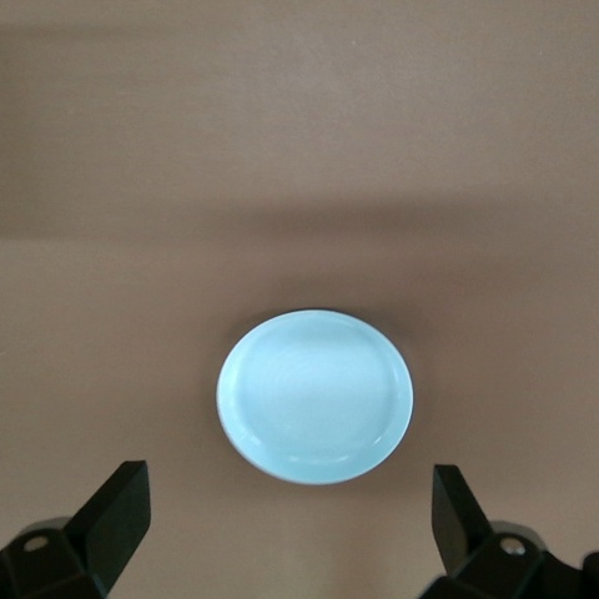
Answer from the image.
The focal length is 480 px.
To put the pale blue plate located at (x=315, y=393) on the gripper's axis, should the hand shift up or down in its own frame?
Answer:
down
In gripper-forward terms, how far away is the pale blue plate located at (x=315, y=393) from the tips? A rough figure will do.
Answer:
0.30 m
